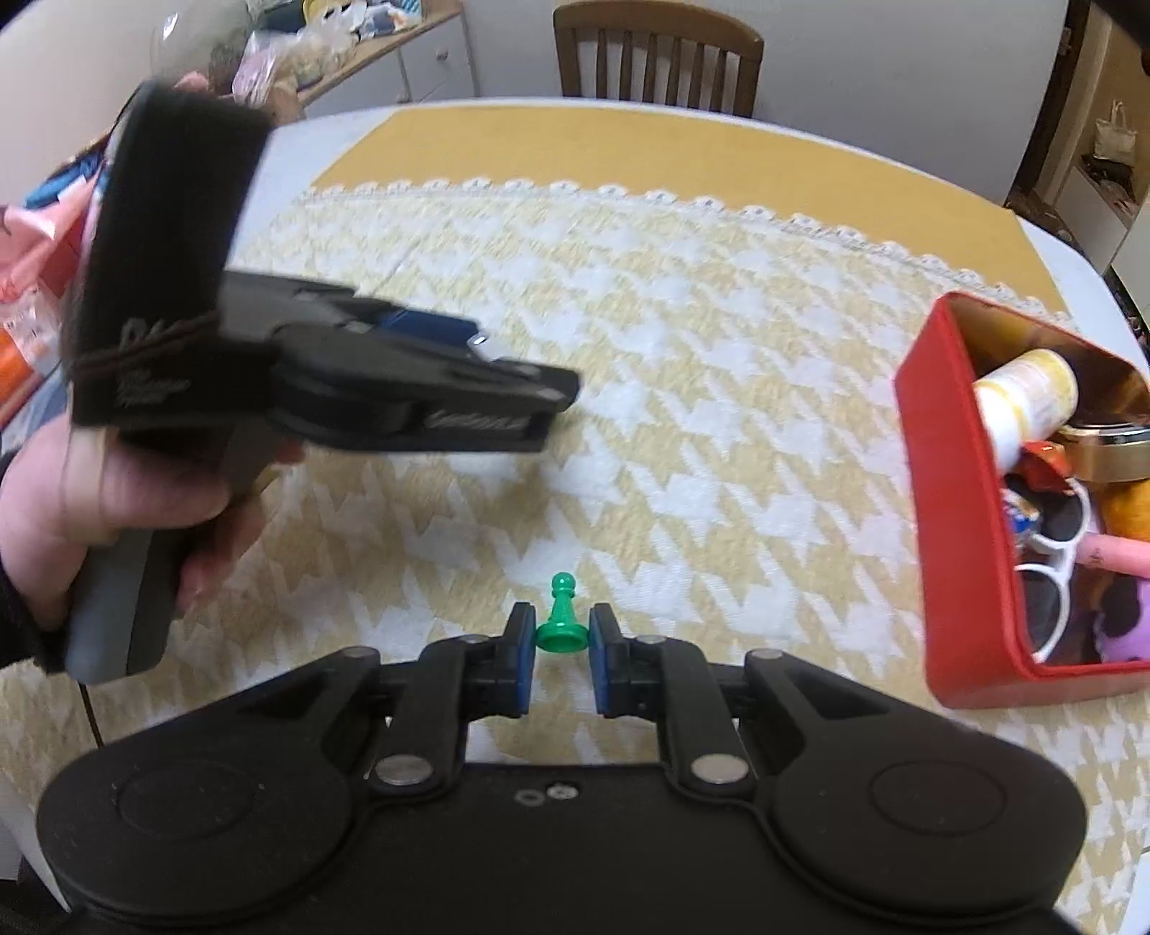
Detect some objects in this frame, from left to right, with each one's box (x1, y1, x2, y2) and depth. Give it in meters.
1. white drawer cabinet: [305, 54, 410, 119]; 0.645 m
2. white drawer cabinet: [399, 17, 471, 101]; 0.742 m
3. white drawer cabinet: [423, 69, 474, 103]; 0.872 m
4. red box: [895, 293, 1150, 708]; 0.139 m

